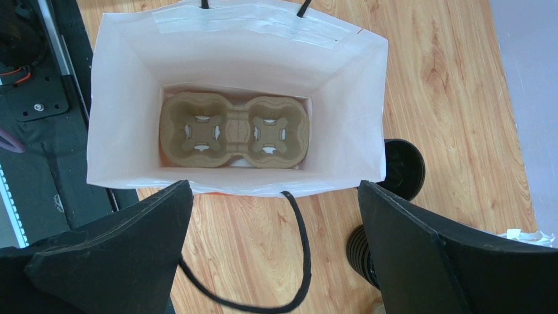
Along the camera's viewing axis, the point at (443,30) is 53.8 cm out.
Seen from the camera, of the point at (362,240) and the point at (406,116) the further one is the point at (406,116).
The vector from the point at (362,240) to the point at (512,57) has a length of 45.2 cm.
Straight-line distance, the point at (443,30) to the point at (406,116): 17.8 cm.
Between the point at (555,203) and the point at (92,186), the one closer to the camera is the point at (92,186).
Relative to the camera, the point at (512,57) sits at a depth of 54.7 cm.
